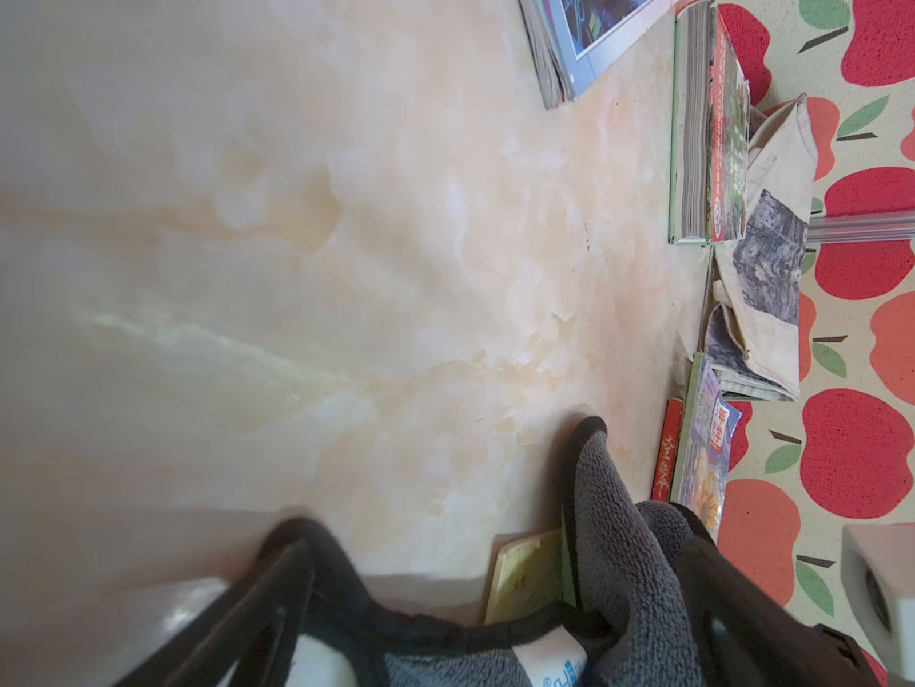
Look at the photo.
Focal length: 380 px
Which vertical edge of the frame is not the closest one to the grey fleece cloth near (629,537), left or right?
A: left B: right
Answer: A
If you had to point to where the grey fleece cloth near (629,537) isn't, would you point left or right of centre?
A: left B: right
Answer: A
